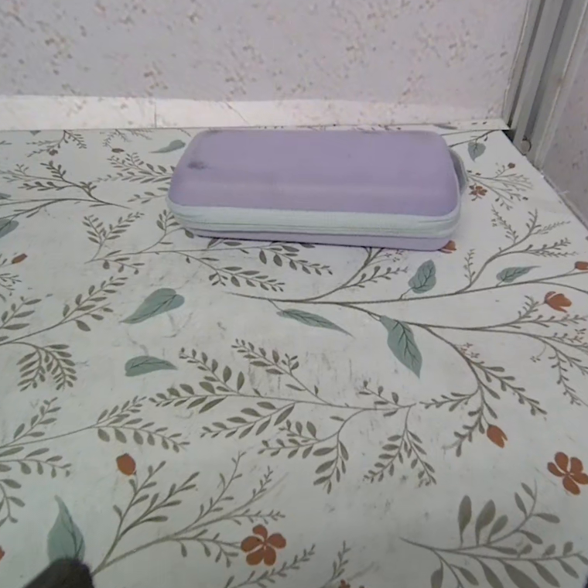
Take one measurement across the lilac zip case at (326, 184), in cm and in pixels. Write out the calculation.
True size ~ 17.8 cm
Opposite edges: (172, 175), (463, 193)
Apparent size = sqrt((463 - 172)**2 + (193 - 175)**2) = 292 px
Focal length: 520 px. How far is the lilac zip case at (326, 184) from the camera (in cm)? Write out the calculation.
Depth = focal length * true size / apparent size = 520 * 17.8 / 292 = 31.7 cm
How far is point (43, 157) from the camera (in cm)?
37.8
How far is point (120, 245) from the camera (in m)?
0.310
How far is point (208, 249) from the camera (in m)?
0.312
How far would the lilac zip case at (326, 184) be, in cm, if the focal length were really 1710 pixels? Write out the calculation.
Depth = focal length * true size / apparent size = 1710 * 17.8 / 292 = 104.2 cm
